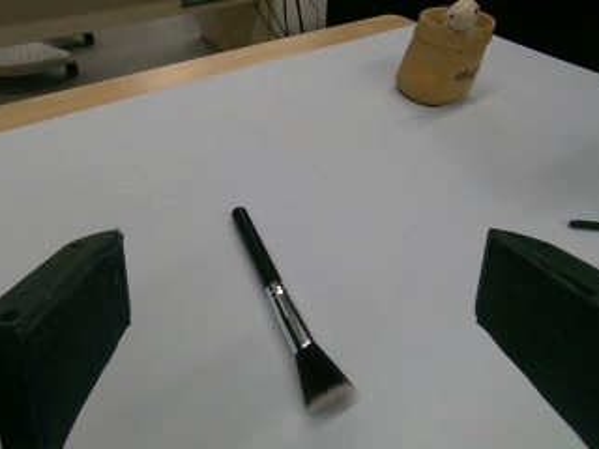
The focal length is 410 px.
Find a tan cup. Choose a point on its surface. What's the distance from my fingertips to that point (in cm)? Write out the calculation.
Where the fingertips would meet: pixel (295, 250), depth ≈ 11.4 cm
Tan cup: pixel (440, 64), depth ≈ 40.1 cm
Forward = object depth − fingertip depth = 40.1 − 11.4 = 28.7 cm
Right of the fingertips ≈ 16.9 cm
Down from the fingertips ≈ -16.6 cm
Distance = √(forward² + right² + down²) = √(28.7² + 16.9² + (-16.6)²) = 37.2 cm
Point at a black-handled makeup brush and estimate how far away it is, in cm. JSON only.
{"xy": [328, 388], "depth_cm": 20.3}
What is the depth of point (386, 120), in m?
0.406
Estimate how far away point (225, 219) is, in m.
0.299
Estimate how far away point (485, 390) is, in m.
0.213
